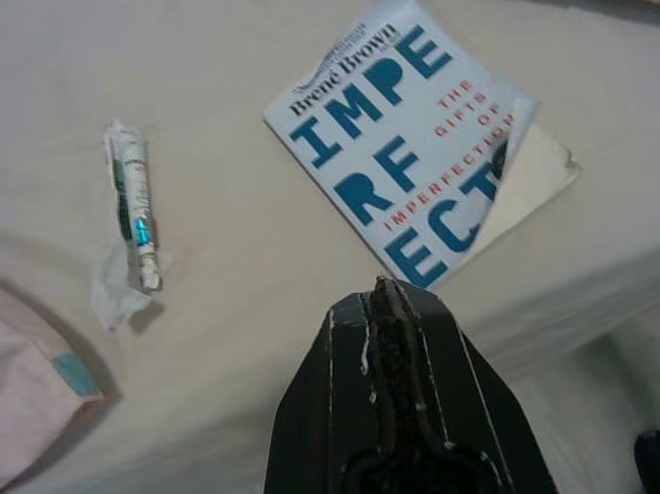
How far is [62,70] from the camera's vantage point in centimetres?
45.9

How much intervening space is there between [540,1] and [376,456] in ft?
1.430

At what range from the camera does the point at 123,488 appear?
0.330 metres

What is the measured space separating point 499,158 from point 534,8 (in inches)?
6.43

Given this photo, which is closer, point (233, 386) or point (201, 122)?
point (233, 386)

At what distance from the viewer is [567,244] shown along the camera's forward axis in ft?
1.040

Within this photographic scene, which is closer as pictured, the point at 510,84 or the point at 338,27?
the point at 510,84

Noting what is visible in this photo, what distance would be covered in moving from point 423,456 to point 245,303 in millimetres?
290

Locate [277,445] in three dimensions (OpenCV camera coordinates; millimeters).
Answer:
(-7, 28, 65)

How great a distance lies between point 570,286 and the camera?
31.2 cm

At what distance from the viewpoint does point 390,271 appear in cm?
32.9

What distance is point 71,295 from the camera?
362 millimetres

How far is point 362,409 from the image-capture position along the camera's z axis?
0.064m

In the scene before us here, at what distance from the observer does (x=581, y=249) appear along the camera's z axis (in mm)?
316

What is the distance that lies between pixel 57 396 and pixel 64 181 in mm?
201

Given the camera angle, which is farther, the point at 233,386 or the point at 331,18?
the point at 331,18

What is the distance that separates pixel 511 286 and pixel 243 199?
208mm

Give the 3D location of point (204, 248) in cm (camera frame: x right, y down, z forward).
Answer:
(-9.7, 0.1, 36.0)

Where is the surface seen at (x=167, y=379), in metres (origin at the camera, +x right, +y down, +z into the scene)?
(-0.116, 0.094, 0.331)

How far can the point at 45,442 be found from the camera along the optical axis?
28.1cm

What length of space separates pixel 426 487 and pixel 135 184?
0.367 meters
